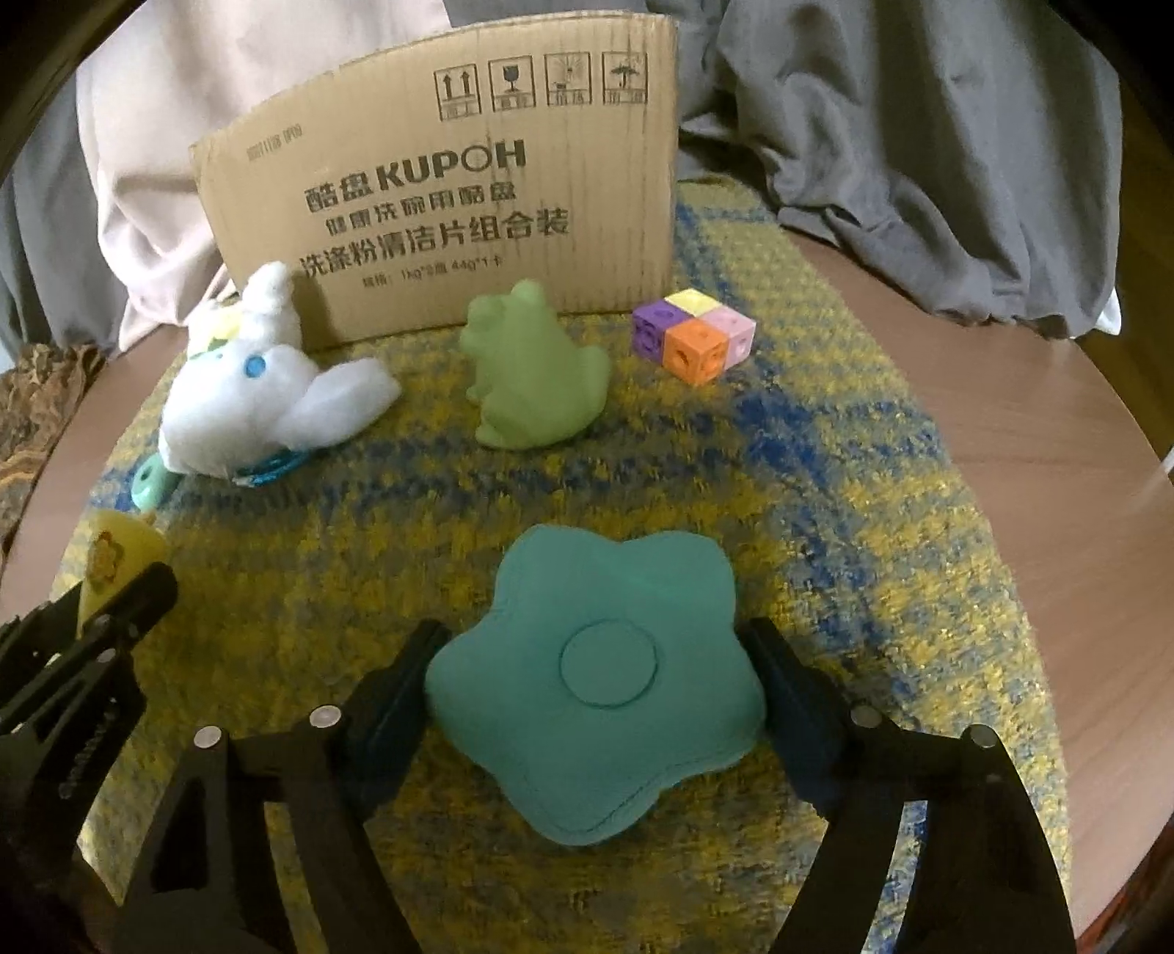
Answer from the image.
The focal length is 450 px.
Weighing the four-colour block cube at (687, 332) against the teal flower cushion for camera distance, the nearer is the teal flower cushion.
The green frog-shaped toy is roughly 47 mm across.
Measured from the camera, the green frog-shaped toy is 150 mm away.
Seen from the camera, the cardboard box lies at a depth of 142 mm.
